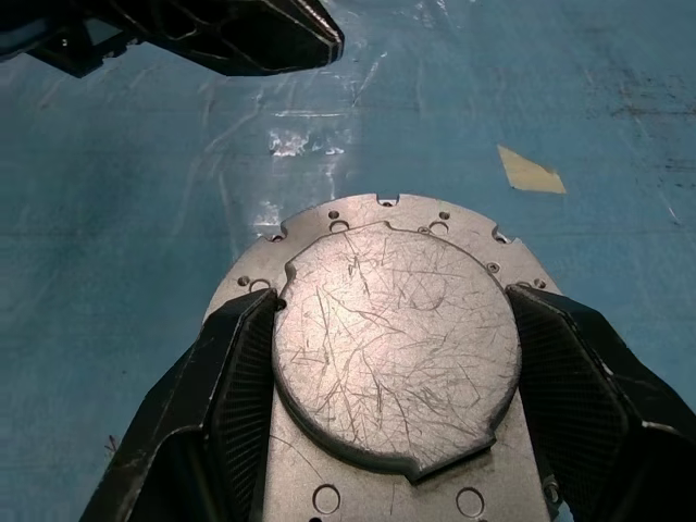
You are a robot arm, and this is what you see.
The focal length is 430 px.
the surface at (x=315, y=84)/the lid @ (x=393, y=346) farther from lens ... The surface at (x=315, y=84).
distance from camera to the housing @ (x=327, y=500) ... 7.4 cm.
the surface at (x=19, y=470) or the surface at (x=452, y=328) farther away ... The surface at (x=19, y=470).
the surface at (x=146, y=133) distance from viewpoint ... 19.7 cm.
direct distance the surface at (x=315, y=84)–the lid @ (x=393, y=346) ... 17.7 cm.
